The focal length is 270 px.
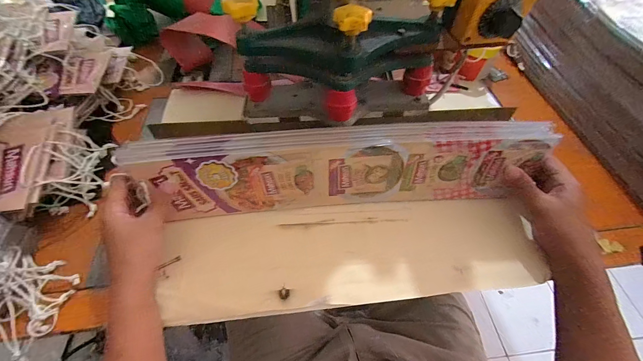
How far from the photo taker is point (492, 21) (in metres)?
0.32

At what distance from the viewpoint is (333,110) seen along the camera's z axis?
350 mm

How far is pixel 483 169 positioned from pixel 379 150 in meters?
0.16

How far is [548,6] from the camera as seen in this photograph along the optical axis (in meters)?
0.59

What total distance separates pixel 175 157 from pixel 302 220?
197 mm

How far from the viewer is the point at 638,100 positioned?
42.5 centimetres

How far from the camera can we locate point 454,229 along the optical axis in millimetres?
413

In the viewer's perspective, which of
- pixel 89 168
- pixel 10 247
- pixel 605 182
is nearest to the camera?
pixel 10 247

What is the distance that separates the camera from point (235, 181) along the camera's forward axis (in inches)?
14.82

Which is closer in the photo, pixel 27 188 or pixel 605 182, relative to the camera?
pixel 27 188

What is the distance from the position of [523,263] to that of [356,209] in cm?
25.0

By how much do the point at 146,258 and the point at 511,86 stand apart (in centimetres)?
79.3

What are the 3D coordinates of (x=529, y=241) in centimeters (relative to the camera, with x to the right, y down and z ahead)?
(30.7, 9.0, 40.0)

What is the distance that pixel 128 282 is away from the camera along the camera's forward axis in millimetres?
311

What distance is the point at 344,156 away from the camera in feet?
1.18

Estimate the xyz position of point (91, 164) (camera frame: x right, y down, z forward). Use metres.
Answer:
(-0.369, -0.025, 0.433)

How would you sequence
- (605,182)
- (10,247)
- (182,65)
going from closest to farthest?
(10,247), (605,182), (182,65)

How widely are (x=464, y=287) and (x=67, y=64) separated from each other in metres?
0.80

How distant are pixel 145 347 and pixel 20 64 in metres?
0.56

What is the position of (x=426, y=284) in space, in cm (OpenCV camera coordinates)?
(14.5, 14.5, 37.6)

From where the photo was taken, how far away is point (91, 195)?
0.43m

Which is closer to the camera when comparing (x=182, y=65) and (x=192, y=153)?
(x=192, y=153)

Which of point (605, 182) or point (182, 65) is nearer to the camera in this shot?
point (605, 182)
